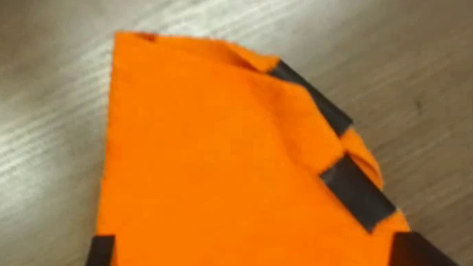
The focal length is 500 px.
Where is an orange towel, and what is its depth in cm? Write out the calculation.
Location: (220, 199)
Edge pixels: (102, 179), (404, 215)
Size in pixels = √((404 − 102)² + (215 − 179)²) = 304 px
Actual size ≈ 16.3 cm
Distance = focal length × actual size / size in pixels = 500 × 16.3 / 304 = 26.8 cm
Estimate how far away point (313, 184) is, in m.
0.270
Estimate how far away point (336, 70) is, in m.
0.283
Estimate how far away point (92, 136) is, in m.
0.288
